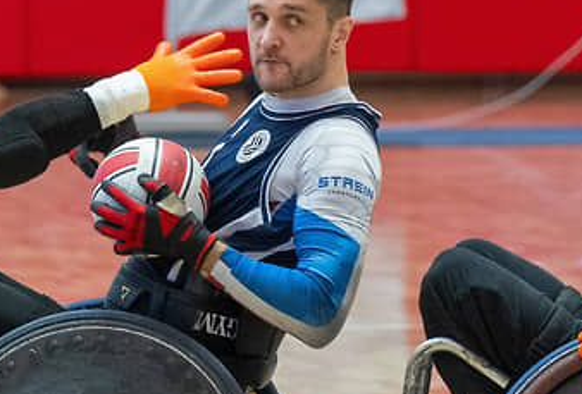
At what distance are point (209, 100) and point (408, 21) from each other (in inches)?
976

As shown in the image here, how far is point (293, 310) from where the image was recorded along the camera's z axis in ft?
27.1

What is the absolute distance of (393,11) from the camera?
1033 inches

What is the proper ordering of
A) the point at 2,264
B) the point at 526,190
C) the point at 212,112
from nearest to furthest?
the point at 2,264, the point at 526,190, the point at 212,112

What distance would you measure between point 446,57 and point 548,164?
776 centimetres

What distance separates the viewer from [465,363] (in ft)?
28.5

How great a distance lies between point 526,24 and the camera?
33.7 m

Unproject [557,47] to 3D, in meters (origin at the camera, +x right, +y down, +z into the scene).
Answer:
(2.06, -1.16, 33.88)

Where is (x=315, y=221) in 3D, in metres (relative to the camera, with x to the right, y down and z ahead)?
(0.05, 0.05, 8.46)

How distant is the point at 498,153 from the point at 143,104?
61.2ft

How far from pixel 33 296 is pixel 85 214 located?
13.3m

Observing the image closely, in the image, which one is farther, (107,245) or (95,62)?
(95,62)

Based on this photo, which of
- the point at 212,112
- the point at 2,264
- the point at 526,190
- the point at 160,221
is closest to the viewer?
the point at 160,221

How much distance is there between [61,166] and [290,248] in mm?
18468

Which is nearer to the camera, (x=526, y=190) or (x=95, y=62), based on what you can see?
(x=526, y=190)

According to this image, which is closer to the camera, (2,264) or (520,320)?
(520,320)

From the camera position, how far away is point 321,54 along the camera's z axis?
882 cm

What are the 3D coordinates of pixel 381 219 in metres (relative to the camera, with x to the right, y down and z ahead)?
(0.45, 0.11, 21.60)

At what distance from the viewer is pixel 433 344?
845cm

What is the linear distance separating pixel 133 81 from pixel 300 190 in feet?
1.33

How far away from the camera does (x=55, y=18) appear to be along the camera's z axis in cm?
3248

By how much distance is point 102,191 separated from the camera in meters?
8.19

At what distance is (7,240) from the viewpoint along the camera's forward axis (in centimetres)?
2013
